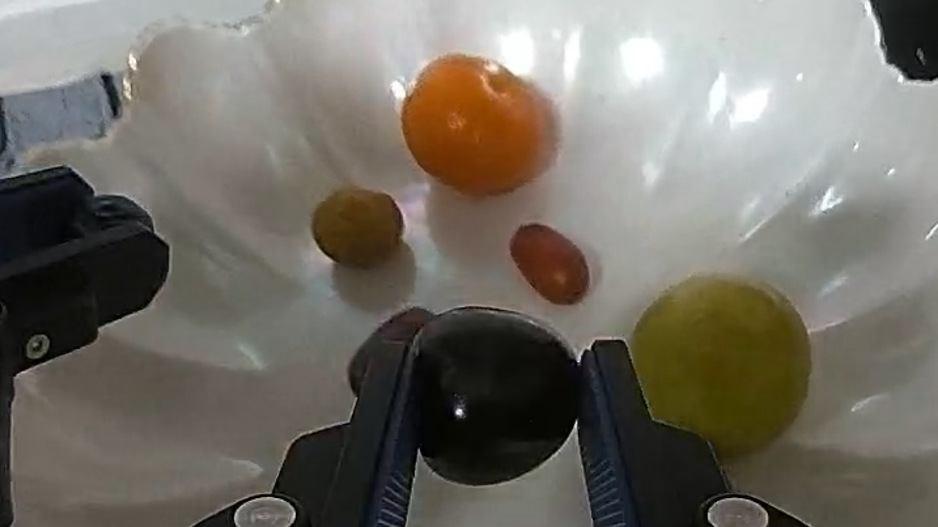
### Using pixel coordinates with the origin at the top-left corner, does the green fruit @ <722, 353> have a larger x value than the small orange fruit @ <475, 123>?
Yes

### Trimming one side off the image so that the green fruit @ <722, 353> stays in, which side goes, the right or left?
Left

